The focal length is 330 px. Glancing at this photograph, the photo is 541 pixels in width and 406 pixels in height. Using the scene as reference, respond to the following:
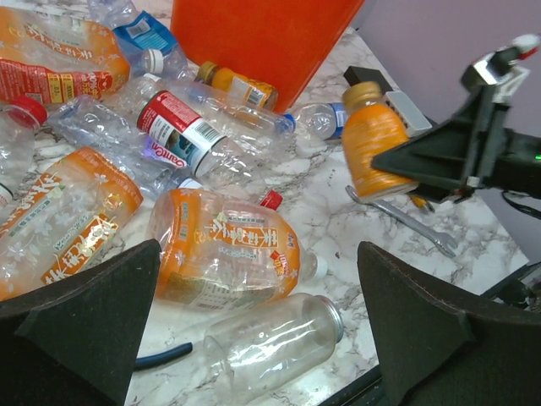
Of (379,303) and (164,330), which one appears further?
(164,330)

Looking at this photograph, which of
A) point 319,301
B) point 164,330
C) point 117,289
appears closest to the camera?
point 117,289

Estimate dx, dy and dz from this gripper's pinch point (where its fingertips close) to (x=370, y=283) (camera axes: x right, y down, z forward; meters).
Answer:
(0.045, 0.011, -0.018)

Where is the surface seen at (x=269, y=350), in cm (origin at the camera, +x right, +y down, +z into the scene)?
(-0.4, 14.2, 32.7)

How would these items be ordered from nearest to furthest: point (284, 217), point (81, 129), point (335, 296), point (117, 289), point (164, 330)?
point (117, 289), point (164, 330), point (81, 129), point (335, 296), point (284, 217)

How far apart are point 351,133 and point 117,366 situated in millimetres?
301

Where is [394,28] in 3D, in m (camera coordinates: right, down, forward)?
(0.313, -0.463, 0.850)

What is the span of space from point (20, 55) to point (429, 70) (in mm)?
801

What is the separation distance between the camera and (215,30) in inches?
19.13

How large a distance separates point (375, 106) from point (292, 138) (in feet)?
0.696

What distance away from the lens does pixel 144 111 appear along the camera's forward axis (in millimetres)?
379

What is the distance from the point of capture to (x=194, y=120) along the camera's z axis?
1.267ft

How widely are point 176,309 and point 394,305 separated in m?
0.272

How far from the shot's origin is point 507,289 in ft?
1.835

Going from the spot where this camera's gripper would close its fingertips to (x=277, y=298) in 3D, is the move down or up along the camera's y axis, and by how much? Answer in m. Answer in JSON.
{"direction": "down", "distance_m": 0.072}

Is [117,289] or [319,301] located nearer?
[117,289]

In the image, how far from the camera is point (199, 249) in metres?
0.300

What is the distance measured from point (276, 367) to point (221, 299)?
0.093 meters

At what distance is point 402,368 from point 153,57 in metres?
0.465

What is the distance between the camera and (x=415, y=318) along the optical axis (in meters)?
0.090

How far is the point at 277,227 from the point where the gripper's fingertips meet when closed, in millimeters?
201

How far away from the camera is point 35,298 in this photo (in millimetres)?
84

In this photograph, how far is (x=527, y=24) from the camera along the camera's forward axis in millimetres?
628

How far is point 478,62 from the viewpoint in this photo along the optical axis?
336mm

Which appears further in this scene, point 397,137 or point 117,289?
point 397,137

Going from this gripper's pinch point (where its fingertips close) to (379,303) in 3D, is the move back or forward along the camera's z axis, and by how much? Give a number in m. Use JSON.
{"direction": "back", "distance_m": 0.029}

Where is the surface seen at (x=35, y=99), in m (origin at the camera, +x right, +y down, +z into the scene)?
(-0.256, -0.116, 0.353)
